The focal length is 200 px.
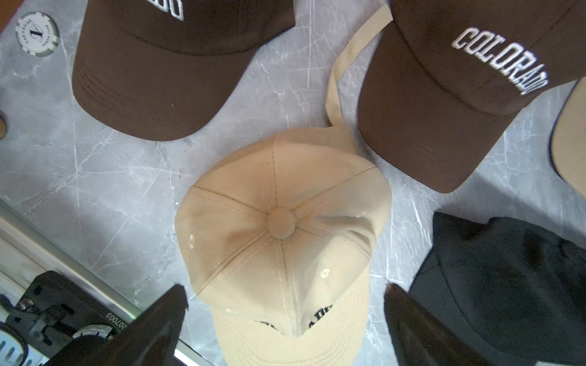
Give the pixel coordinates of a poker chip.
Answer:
[37,34]

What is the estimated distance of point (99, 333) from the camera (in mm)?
210

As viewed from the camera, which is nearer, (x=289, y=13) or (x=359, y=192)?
(x=359, y=192)

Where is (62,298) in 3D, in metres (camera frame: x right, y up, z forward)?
(-0.235, -0.117, 0.214)

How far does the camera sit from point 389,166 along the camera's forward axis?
23.0cm

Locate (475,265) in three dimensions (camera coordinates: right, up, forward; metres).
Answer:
(0.183, -0.078, 0.198)

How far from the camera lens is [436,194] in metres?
0.23

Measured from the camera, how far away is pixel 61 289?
0.21 m

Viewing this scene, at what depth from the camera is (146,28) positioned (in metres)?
0.17

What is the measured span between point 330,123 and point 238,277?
0.17 meters

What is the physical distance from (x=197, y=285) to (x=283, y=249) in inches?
2.63

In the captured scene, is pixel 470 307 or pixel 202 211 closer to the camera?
pixel 202 211

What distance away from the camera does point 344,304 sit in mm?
234

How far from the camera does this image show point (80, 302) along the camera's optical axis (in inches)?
8.49

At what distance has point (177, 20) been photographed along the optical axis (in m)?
0.16

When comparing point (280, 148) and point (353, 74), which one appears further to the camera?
point (353, 74)

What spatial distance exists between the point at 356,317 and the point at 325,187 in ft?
0.62

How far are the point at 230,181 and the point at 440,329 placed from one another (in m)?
0.12
